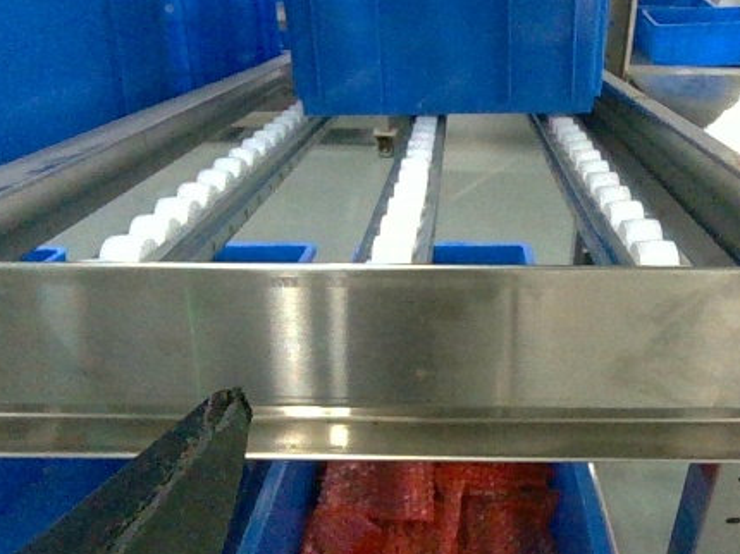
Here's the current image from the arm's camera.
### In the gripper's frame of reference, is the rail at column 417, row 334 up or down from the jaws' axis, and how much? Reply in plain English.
It's 0.102 metres down.

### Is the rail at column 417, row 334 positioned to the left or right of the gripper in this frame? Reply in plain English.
Confirmed: left.

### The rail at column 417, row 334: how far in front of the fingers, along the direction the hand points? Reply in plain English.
Close to 0.160 metres.

